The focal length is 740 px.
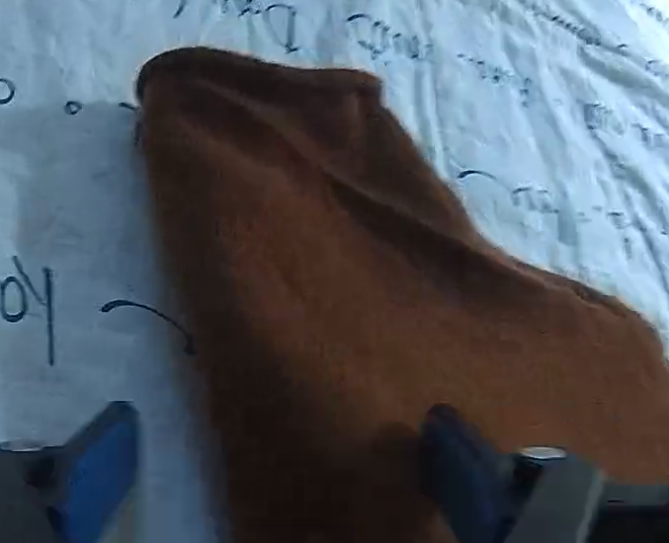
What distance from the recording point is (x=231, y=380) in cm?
14.9

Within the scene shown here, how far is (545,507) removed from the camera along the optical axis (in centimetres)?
8.5

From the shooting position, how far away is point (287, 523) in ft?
0.455

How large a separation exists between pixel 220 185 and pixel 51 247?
4.7 cm

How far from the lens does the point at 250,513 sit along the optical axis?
14.2cm

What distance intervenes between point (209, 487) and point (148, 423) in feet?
0.069

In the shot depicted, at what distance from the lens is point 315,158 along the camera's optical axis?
0.615ft

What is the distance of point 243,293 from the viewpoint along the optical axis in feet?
0.515

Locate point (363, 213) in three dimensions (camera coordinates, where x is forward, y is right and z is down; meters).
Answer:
(0.185, 0.007, -0.014)

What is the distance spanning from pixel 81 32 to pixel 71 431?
0.429 ft

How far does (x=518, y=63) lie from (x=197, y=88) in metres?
0.194

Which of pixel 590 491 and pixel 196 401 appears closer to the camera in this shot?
pixel 590 491

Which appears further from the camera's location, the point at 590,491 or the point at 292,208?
the point at 292,208

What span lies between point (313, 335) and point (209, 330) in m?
0.022

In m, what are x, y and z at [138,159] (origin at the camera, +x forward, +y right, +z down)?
(0.204, -0.056, -0.032)

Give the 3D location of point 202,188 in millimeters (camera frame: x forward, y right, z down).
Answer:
(176, -32, -20)

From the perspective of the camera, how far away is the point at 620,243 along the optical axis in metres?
0.301

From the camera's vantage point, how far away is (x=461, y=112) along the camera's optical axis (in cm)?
29.0

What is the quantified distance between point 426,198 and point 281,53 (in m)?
0.096

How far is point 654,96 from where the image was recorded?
1.257 feet
